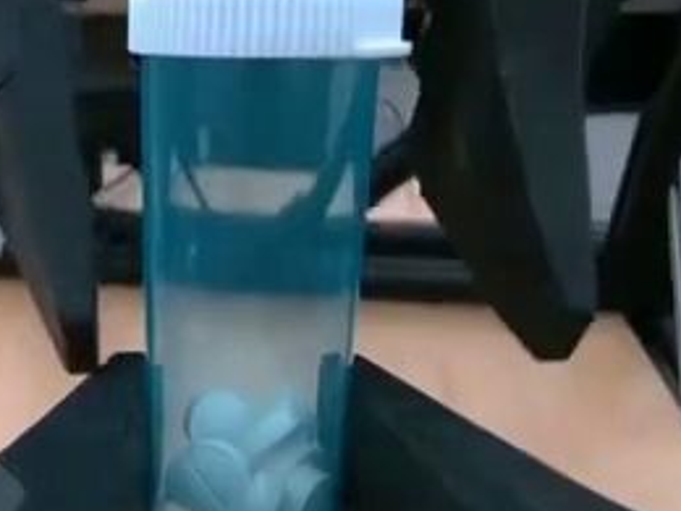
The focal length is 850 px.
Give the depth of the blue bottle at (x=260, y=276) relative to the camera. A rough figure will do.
roughly 8 cm
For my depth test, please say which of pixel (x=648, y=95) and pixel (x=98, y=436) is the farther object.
pixel (x=648, y=95)
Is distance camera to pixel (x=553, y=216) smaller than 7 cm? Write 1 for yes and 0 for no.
0
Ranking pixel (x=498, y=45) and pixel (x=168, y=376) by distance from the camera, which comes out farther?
pixel (x=498, y=45)
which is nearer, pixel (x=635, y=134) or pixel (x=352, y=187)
pixel (x=352, y=187)
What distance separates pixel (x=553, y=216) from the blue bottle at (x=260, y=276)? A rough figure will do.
roughly 4 cm
